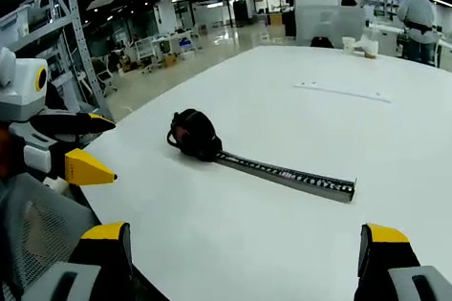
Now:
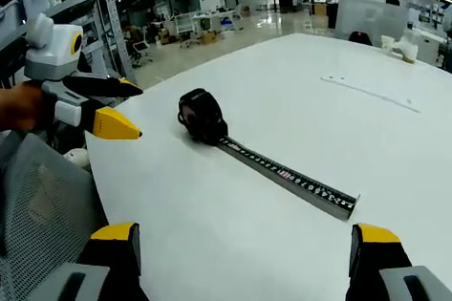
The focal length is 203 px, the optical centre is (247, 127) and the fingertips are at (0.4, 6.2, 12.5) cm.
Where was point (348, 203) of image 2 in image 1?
[348, 187]
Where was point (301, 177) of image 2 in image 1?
[301, 174]
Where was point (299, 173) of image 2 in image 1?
[299, 171]
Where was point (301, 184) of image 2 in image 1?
[303, 180]
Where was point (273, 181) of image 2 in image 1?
[276, 182]
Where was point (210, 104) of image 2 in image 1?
[203, 122]
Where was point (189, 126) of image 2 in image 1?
[183, 147]
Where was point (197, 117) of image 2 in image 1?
[191, 136]
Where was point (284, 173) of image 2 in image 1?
[285, 174]
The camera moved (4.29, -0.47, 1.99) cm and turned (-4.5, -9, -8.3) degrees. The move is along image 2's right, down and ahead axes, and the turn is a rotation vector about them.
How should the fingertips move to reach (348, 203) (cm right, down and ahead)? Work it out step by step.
In image 1: (348, 187)
Lens distortion: large, but it has little effect on this depth
Corrected for the turn = (348, 187) rotated by (4.5, 9, 8.3) degrees = (379, 192)
Shift in x = 379 − 348 = 31 px
Pixels from centre = 379 − 247 = 132 px
Depth = (focal length × move right − pixels from centre × move ahead) ÷ shift = (203 × 4.29 − 132 × 1.99) ÷ 31 = (870.87 − 262.68) ÷ 31 = 608.19 ÷ 31 = 19.6 cm
Right of the camera ≈ 11.4 cm
Down from the camera ≈ 8.6 cm
Offset = (right, down, depth) − fingertips = (11.4, 8.6, 19.6) − (0.4, 6.2, 12.5) = (11.0, 2.4, 7.1) cm
Between the fingers? no
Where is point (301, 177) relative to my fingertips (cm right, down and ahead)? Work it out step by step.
In image 1: (301, 174)
Lens distortion: small
Corrected for the turn = (301, 174) rotated by (4.5, 9, 8.3) degrees = (329, 169)
Shift in x = 329 − 301 = 28 px
Pixels from centre = 329 − 247 = 82 px
Depth = (focal length × move right − pixels from centre × move ahead) ÷ shift = (203 × 4.29 − 82 × 1.99) ÷ 28 = (870.87 − 163.18) ÷ 28 = 707.69 ÷ 28 = 25.3 cm
Right of the camera ≈ 7.1 cm
Down from the camera ≈ 6.5 cm
Offset = (right, down, depth) − fingertips = (7.1, 6.5, 25.3) − (0.4, 6.2, 12.5) = (6.7, 0.3, 12.8) cm
Between the fingers? no
